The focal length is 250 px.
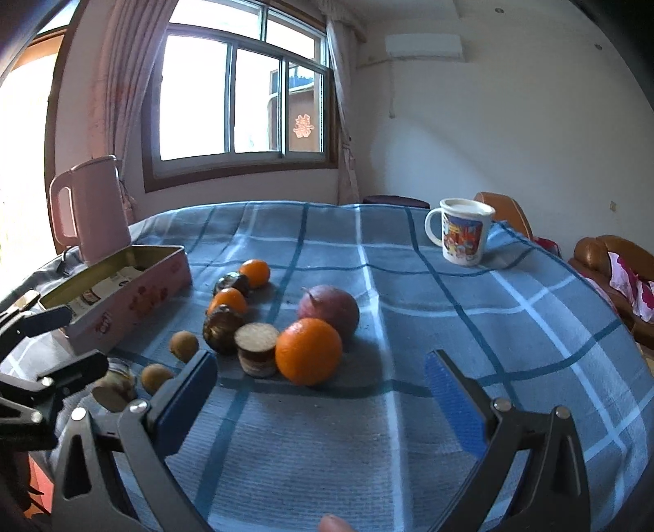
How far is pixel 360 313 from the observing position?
24.5cm

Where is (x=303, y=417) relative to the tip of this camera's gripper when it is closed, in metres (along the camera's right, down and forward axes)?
(-0.012, 0.050, 0.012)

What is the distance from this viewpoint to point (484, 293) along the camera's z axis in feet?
0.908

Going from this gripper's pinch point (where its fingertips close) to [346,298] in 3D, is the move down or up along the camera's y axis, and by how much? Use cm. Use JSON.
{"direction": "up", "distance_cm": 2.3}

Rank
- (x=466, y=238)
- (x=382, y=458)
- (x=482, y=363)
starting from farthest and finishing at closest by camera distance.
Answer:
(x=466, y=238), (x=482, y=363), (x=382, y=458)

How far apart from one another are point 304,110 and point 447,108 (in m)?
1.382

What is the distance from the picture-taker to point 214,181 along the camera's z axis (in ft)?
4.383

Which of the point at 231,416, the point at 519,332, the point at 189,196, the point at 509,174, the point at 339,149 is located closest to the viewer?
the point at 231,416

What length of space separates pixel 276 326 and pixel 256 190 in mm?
1612

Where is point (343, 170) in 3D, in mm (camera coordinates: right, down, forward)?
(245, -1124, 2378)

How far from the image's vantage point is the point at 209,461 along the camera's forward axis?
0.347 ft

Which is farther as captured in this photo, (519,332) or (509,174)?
(509,174)

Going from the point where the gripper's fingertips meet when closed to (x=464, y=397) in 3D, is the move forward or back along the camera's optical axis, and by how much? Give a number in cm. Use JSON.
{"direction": "back", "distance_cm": 5.8}

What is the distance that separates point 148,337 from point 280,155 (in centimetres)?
194.6

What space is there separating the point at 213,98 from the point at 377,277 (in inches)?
64.36

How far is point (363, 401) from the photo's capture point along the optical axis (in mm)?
152

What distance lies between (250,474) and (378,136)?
2.789 m

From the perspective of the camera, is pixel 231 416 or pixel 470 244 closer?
pixel 231 416

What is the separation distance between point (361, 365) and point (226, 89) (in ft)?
5.900

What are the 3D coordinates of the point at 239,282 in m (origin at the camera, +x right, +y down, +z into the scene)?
(-0.085, 0.002, 0.257)

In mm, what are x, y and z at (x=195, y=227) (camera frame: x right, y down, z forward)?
(-261, -111, 474)

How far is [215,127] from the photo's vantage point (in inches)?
50.97

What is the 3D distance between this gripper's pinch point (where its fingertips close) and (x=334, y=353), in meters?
0.032

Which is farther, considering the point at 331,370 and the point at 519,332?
the point at 519,332

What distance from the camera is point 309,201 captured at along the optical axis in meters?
2.159

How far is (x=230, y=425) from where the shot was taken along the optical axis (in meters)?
0.131

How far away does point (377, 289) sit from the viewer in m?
0.279
